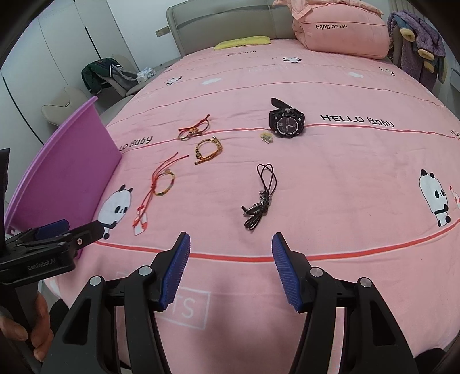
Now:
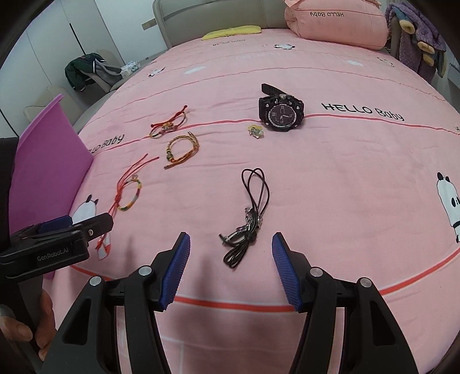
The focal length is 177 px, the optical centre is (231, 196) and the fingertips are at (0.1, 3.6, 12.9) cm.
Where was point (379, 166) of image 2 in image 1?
[363, 163]
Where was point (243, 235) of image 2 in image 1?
[258, 208]
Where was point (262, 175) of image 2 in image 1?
[272, 169]
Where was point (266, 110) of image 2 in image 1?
[275, 121]
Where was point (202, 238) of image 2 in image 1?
[228, 212]
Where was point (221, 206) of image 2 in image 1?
[242, 190]
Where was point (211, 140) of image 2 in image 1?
[231, 144]
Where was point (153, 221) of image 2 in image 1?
[187, 202]
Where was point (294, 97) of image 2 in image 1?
[297, 110]
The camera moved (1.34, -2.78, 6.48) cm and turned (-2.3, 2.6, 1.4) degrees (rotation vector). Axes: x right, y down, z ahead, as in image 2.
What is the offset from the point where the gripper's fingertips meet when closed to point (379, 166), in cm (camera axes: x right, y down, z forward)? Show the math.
In image 1: (363, 163)
Lens distortion: too large to triangulate
Estimated depth ≈ 16.0 cm
Right of the camera ≈ 18.3 cm
Down from the camera ≈ -3.7 cm
From the fingertips = (right, down, depth) − fingertips = (18.3, -3.7, 16.0) − (0.1, 3.6, 12.9) = (18.2, -7.3, 3.1) cm
Between the fingers? no
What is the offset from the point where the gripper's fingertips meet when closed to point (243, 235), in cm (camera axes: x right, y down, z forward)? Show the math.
In image 1: (258, 208)
Lens distortion: small
Corrected for the turn = (258, 208) rotated by (2.3, -2.6, -1.4) degrees = (250, 200)
Disparity in y = 200 − 235 = -35 px
Pixels from centre = 200 − 196 = 4 px
Depth = (focal length × move down − pixels from centre × move ahead) ÷ disparity = (177 × (-2.78) − 4 × 6.48) ÷ (-35) = (-492.06 − 25.92) ÷ (-35) = -517.98 ÷ (-35) = 14.8 cm
Right of the camera = (x − centre x) × depth ÷ focal length = (243 − 231) × 14.8 ÷ 177 = 1.0 cm
Down from the camera = (y − centre y) × depth ÷ focal length = (235 − 196) × 14.8 ÷ 177 = 3.3 cm
From the fingertips = (right, down, depth) − fingertips = (1.0, 3.3, 14.8) − (0.1, 3.6, 12.9) = (0.9, -0.3, 1.9) cm
Between the fingers? no
